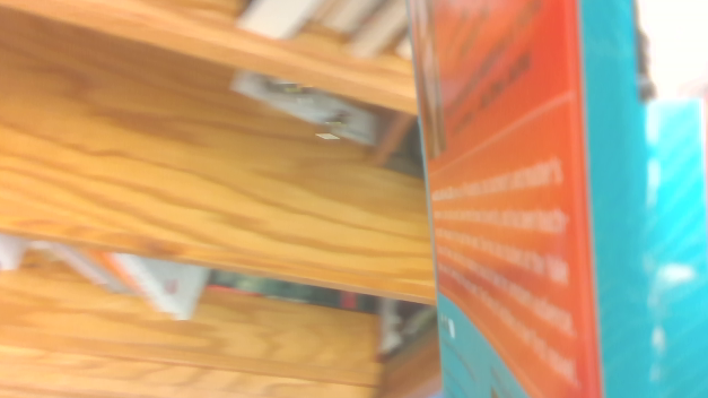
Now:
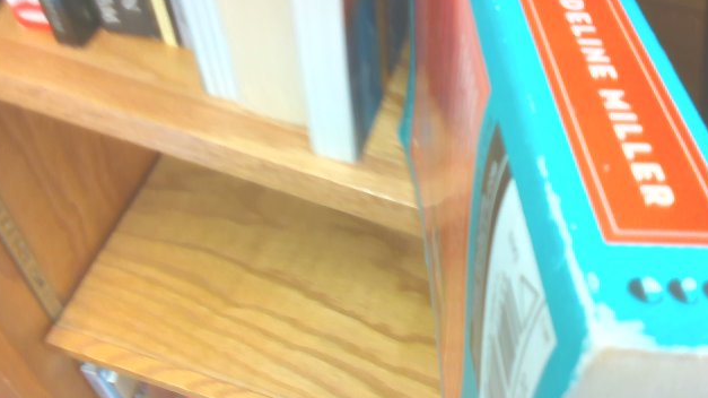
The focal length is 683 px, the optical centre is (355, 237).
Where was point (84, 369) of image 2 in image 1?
out of view
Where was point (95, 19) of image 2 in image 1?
out of view
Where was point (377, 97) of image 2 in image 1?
out of view
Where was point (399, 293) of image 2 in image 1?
[92, 116]
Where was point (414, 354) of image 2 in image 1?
[111, 163]
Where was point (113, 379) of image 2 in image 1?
out of view
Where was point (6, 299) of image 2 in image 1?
out of view
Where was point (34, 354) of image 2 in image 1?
out of view
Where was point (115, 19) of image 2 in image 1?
out of view
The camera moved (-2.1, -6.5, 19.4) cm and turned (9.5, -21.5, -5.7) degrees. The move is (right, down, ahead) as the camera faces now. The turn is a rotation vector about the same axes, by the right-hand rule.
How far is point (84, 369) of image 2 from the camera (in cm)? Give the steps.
Same point in image 1: out of view, so can't triangulate
Estimated depth ≈ 66.9 cm
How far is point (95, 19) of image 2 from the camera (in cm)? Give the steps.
Same point in image 1: out of view, so can't triangulate
Estimated depth ≈ 29.9 cm
